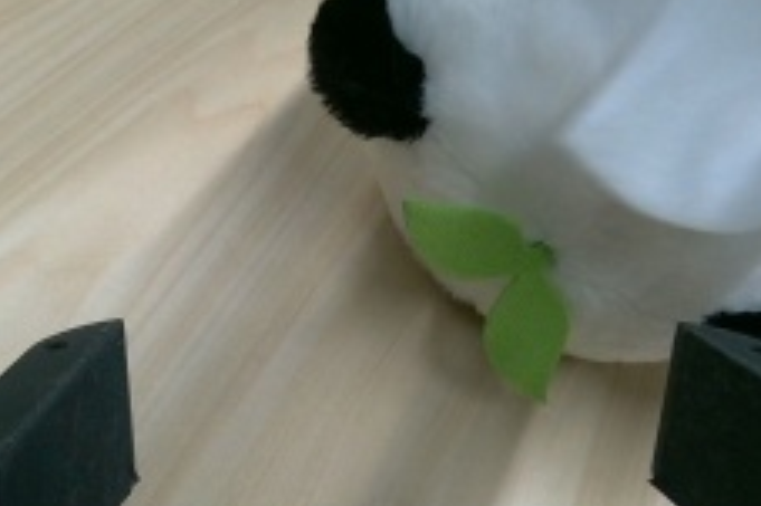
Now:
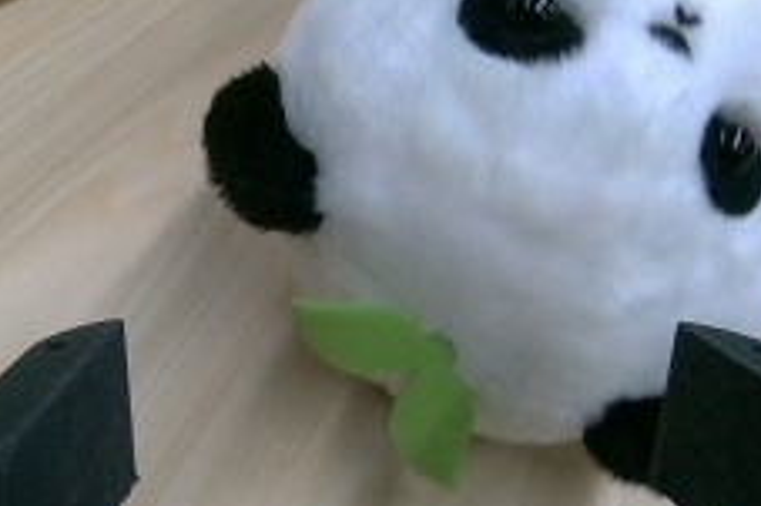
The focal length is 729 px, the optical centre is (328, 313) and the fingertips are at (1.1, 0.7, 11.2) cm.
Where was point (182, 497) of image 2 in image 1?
[253, 416]
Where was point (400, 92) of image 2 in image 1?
out of view
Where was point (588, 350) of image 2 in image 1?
[692, 261]
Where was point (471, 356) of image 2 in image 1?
[571, 265]
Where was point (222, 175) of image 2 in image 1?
[327, 82]
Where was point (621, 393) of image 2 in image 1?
[722, 308]
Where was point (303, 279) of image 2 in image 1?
[396, 189]
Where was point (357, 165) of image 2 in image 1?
[467, 68]
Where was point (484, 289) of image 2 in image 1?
[590, 196]
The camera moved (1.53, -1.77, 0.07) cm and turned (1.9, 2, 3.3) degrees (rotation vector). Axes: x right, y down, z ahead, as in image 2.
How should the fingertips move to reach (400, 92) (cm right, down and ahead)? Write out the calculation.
Match in image 1: out of view, so can't triangulate
Estimated depth ~ 13.9 cm
Right of the camera = (x - centre x) * depth / focal length = (400 - 328) * 13.9 / 729 = 1.4 cm
Down from the camera = (y - centre y) * depth / focal length = (92 - 313) * 13.9 / 729 = -4.2 cm
From the fingertips = (right, down, depth) - fingertips = (1.4, -4.2, 13.9) - (1.1, 0.7, 11.2) = (0.3, -4.9, 2.7) cm
Between the fingers? no
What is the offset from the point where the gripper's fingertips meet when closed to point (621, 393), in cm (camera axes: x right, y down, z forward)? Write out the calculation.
Match in image 1: (722, 308)
Lens distortion: small
With the camera's turn undone = (722, 308) rotated by (-1.9, -2, -3.3) degrees = (689, 310)
Shift in y = 310 - 393 = -83 px
Pixels from centre = 310 - 313 = -3 px
Depth = (focal length * move down - pixels from centre * move ahead) / shift = (729 * (-1.77) - (-3) * 0.07) / (-83) = (-1290.33 - (-0.21)) / (-83) = -1290.12 / (-83) = 15.5 cm
Right of the camera = (x - centre x) * depth / focal length = (621 - 328) * 15.5 / 729 = 6.2 cm
Down from the camera = (y - centre y) * depth / focal length = (393 - 313) * 15.5 / 729 = 1.7 cm
From the fingertips = (right, down, depth) - fingertips = (6.2, 1.7, 15.5) - (1.1, 0.7, 11.2) = (5.1, 1.0, 4.3) cm
Between the fingers? no
